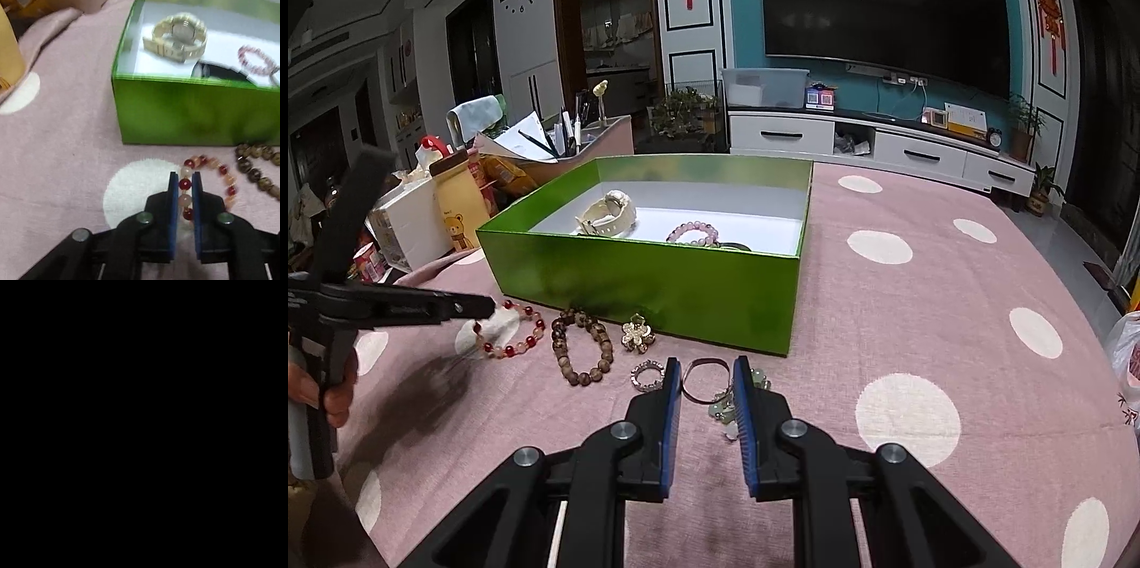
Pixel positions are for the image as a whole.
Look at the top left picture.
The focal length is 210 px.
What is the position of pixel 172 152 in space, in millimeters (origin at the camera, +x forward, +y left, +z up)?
(169, -27, -11)

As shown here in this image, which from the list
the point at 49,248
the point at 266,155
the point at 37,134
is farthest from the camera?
the point at 37,134

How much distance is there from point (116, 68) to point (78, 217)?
10.7 centimetres

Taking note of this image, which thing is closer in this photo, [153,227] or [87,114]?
[153,227]

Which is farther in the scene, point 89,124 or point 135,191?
point 89,124

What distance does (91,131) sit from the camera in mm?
181

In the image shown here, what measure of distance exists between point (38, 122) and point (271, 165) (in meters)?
0.222

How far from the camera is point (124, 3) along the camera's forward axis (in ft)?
1.064

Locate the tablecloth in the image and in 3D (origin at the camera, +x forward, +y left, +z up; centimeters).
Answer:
[49,147], at (17.3, 8.2, -0.8)

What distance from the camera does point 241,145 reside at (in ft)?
0.535

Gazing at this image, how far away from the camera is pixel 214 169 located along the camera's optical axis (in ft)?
0.524

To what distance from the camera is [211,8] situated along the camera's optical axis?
0.238 metres

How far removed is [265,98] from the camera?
0.113 meters

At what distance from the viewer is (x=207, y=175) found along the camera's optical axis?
0.158 metres

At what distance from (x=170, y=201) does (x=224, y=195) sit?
7.6 cm

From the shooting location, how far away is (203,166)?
6.36 inches

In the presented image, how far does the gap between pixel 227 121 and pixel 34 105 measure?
185mm

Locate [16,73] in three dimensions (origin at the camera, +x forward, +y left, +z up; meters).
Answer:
(0.212, 0.155, 0.075)
